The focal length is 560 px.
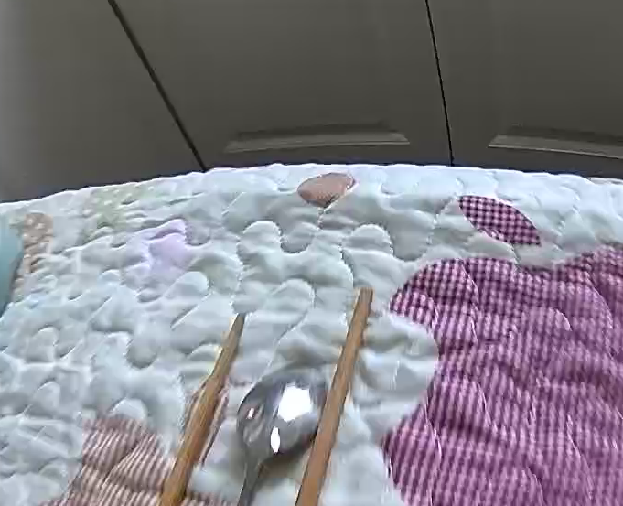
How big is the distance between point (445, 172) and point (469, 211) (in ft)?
0.108

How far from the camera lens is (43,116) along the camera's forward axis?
27.46 inches

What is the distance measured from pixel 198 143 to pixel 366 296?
87.6 centimetres

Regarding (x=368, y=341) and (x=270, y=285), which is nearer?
(x=368, y=341)

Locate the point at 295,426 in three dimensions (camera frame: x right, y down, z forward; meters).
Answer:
(-0.006, 0.060, 0.188)

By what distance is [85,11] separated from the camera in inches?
29.65

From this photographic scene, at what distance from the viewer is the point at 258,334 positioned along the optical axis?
0.220 m

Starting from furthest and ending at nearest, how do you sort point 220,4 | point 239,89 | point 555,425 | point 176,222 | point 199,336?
point 239,89, point 220,4, point 176,222, point 199,336, point 555,425

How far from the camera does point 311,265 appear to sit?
0.769 feet

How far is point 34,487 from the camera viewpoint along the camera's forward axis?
20.0 cm

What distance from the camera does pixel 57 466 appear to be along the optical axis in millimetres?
203

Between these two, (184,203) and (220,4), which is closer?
(184,203)

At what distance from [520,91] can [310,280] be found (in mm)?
671

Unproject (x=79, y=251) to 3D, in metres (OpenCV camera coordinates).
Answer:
(-0.126, -0.006, 0.293)

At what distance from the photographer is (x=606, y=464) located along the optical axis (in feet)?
0.494

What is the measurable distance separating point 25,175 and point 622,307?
2.287 ft

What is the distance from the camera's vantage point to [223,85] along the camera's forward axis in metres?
0.911

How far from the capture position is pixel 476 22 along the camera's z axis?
707mm

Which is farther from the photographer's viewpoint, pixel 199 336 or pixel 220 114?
pixel 220 114

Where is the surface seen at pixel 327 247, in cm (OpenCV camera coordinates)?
(0.6, -0.2, 23.8)

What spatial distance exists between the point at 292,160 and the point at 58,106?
0.429 meters

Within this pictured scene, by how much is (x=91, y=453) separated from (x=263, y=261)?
108 millimetres

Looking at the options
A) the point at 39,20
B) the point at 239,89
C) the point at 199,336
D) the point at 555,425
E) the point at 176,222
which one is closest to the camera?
the point at 555,425
